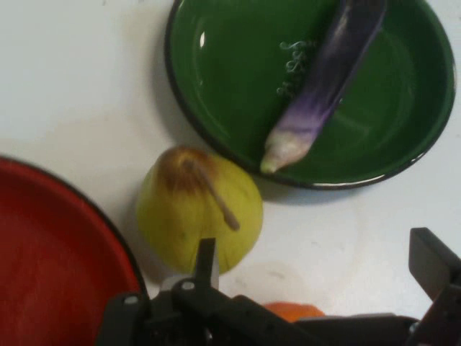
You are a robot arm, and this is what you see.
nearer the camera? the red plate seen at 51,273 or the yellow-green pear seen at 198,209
the yellow-green pear
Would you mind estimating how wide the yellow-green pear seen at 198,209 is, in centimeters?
I'd say 7.4 cm.
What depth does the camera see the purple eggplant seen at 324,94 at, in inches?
I'd estimate 12.3 in.
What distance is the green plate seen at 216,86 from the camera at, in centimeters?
It's 34.0 cm away.
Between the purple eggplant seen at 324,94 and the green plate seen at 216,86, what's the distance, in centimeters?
roughly 8.4 cm
